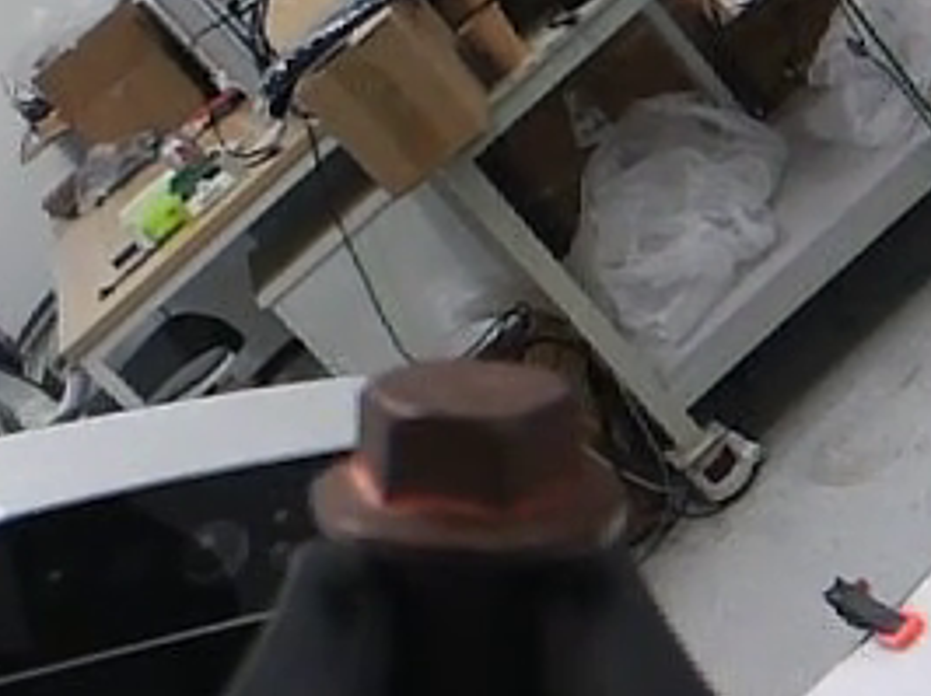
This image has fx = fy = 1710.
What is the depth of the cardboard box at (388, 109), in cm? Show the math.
Real span ≈ 22.8 cm
Opposite edges: (347, 151), (456, 42)
Span in the image = sqrt((456 - 347)^2 + (151 - 42)^2) = 154 px
Depth = focal length * real span / span in the image = 1710 * 22.8 / 154 = 253.2 cm
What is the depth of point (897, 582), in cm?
215.6
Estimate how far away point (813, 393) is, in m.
2.70
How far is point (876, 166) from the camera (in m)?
2.75
